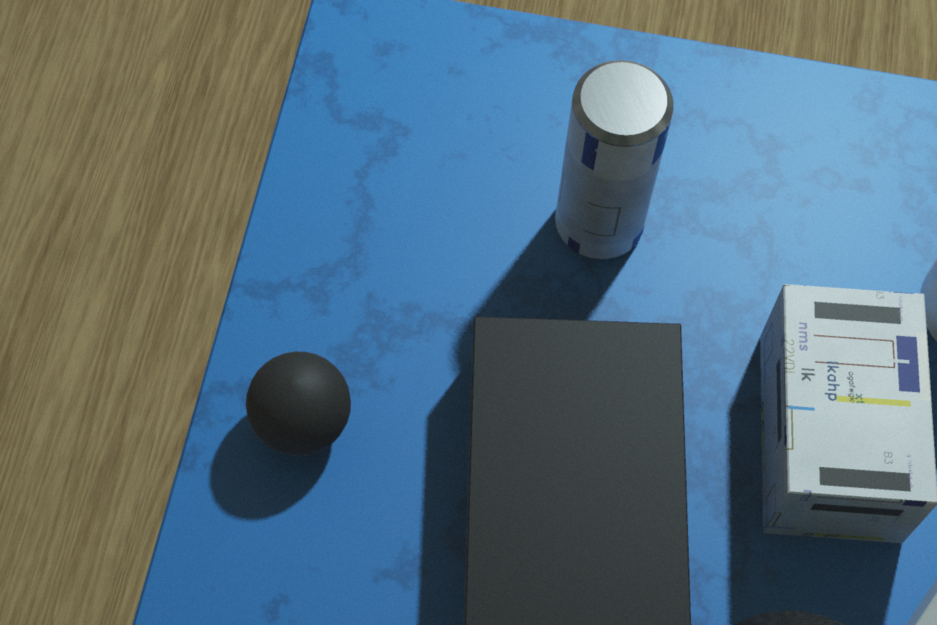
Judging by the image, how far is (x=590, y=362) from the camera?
833 mm

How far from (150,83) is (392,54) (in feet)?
3.460

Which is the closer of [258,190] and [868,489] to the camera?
[868,489]

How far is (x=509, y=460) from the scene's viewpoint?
80.7 cm

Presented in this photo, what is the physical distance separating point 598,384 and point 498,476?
7.5 centimetres

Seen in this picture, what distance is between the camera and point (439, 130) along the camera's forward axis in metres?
0.957

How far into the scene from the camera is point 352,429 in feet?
2.858

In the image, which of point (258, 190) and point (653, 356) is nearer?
point (653, 356)

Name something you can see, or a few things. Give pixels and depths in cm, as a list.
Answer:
- box (846, 415): 80.7 cm

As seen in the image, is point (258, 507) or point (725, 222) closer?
point (258, 507)

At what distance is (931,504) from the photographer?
79.0 cm

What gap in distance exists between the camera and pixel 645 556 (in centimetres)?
78.7

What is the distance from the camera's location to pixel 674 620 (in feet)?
2.535

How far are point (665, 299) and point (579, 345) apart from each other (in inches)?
3.76

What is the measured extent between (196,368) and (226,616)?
99.7 cm

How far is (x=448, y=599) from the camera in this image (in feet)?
2.723

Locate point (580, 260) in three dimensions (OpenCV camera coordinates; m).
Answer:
(0.066, -0.031, 0.920)

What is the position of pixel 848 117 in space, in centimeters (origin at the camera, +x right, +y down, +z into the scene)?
(23.5, -12.1, 96.8)
